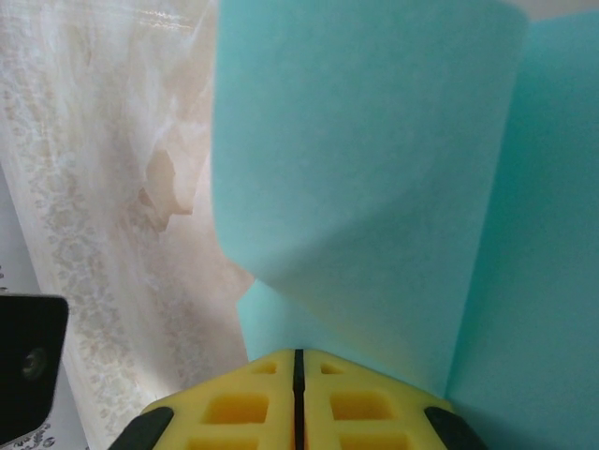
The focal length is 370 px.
**My hand camera: how far up or down to the sheet near [374, 169] from my aim? Tell me briefly.**
The sheet near [374, 169] is 5.3 cm up.

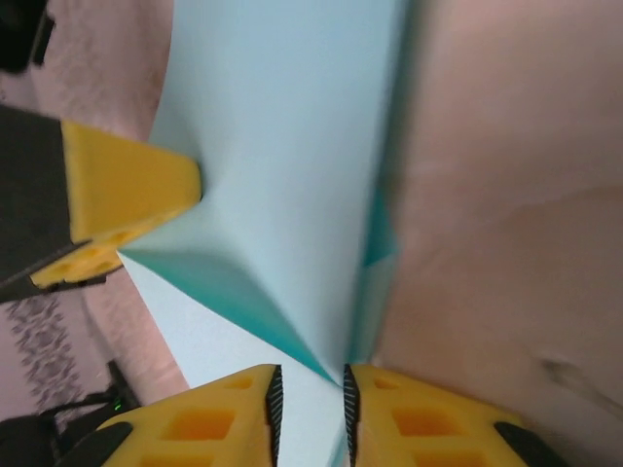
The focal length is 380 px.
**My hand camera: how far up or down to the paper plane near [293, 146] from my aim? Tell me briefly.**
The paper plane near [293, 146] is 5.0 cm up.

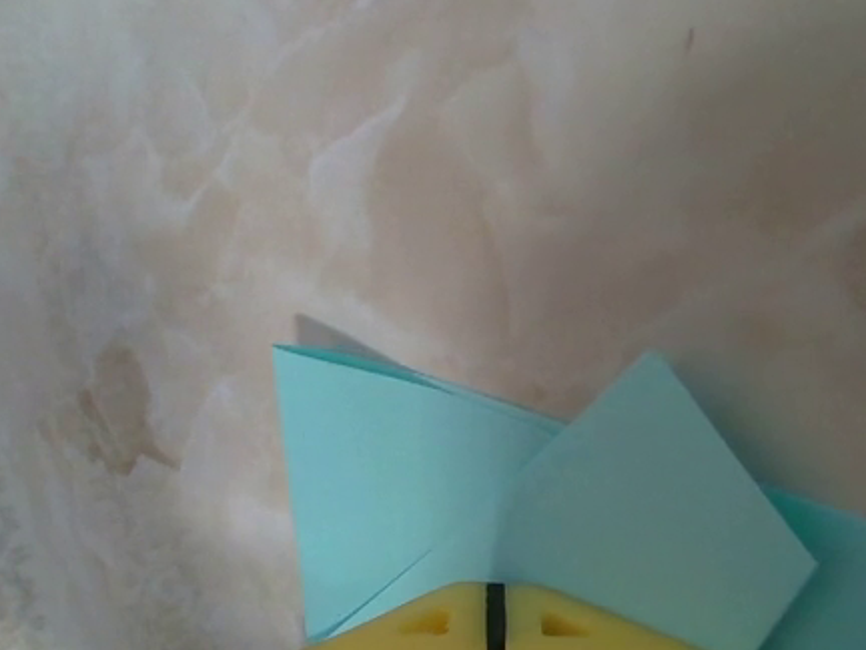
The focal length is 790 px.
**My hand camera: how far up or down to the folded teal sheet near [648, 508] from my aim? Tell me briefly.**
The folded teal sheet near [648, 508] is 2.3 cm up.

